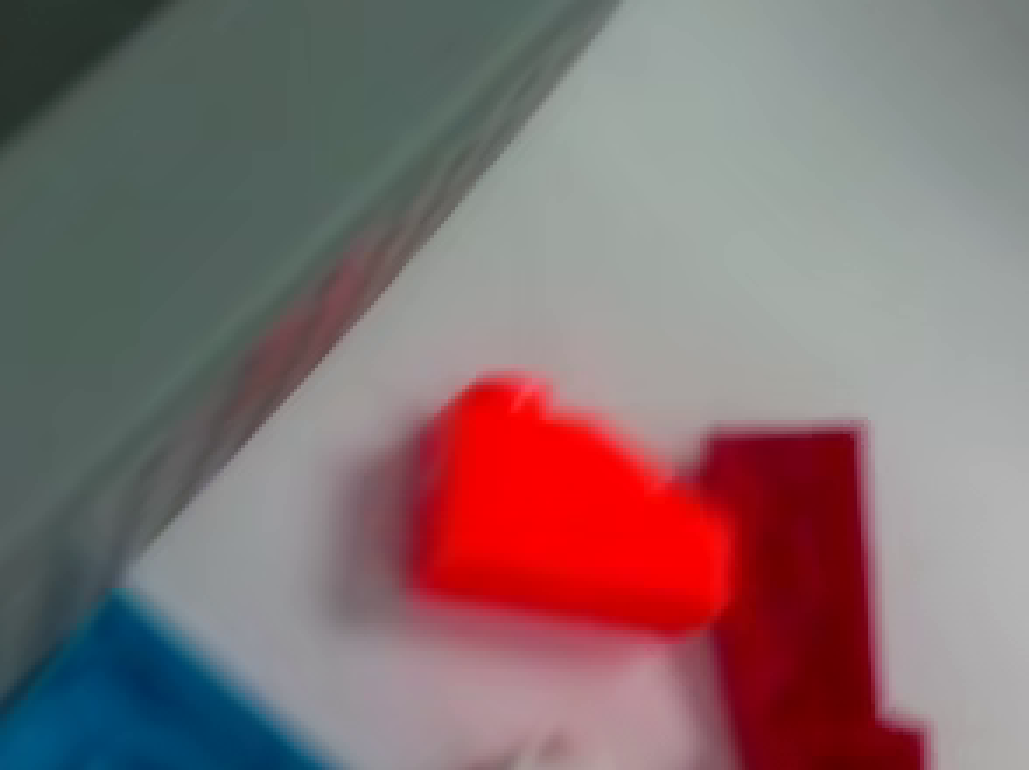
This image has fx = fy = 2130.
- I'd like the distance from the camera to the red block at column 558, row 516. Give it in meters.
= 0.222
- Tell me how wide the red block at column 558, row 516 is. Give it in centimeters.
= 2.2
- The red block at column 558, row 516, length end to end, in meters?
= 0.034
